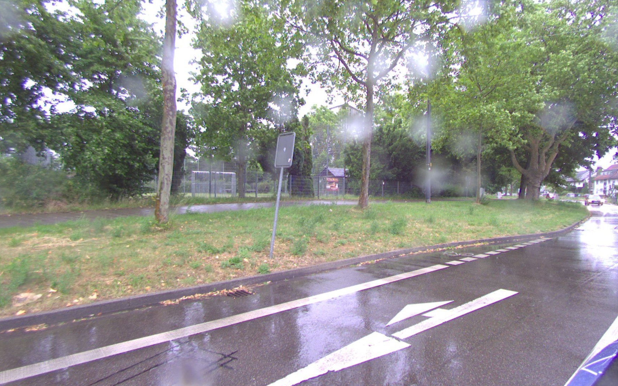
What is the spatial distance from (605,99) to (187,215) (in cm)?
3008

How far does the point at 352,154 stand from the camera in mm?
30145

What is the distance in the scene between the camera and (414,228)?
1129 centimetres

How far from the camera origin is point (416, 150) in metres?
30.6

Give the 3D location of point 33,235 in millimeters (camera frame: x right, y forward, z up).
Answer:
(-5436, 6979, -812)

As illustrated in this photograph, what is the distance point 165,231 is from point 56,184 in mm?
7649

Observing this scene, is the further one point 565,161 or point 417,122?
point 565,161

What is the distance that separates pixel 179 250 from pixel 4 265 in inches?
98.1

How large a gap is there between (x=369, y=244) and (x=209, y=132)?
13.4 meters

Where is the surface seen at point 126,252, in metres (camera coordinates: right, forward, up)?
(-3.27, 6.33, -1.04)

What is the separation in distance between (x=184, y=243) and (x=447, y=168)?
37665 millimetres

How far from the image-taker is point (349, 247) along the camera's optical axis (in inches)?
338

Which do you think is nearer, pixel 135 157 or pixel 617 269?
pixel 617 269

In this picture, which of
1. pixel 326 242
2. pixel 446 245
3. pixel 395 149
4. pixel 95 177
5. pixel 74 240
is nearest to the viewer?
pixel 74 240

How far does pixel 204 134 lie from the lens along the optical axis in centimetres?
1972

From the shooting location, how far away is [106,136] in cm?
1359

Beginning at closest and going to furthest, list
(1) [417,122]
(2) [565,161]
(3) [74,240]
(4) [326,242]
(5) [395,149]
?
(3) [74,240]
(4) [326,242]
(1) [417,122]
(5) [395,149]
(2) [565,161]

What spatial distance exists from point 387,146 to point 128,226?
24.2 metres

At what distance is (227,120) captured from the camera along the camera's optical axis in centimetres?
1711

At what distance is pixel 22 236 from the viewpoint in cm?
689

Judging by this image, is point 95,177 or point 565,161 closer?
point 95,177

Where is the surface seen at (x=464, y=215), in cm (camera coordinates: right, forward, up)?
(697, 1569, -98)

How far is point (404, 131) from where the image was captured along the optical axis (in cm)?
3303
